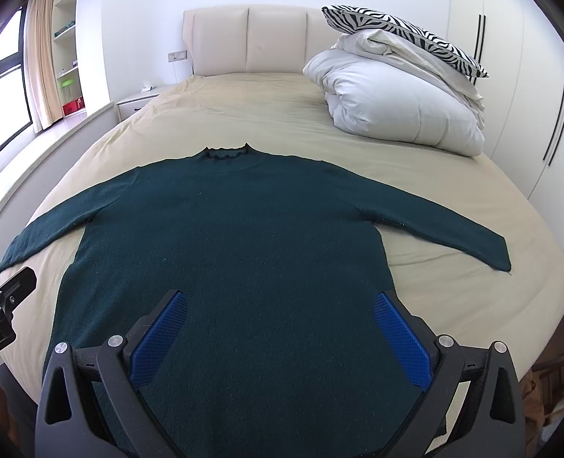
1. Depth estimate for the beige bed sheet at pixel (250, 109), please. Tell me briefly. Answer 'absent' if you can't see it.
Depth: 29.7 inches.
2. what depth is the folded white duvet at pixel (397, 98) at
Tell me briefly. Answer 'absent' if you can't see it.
20.1 inches from the camera.
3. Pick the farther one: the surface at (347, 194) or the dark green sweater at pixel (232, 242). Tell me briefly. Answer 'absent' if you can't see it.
Farther: the surface at (347, 194)
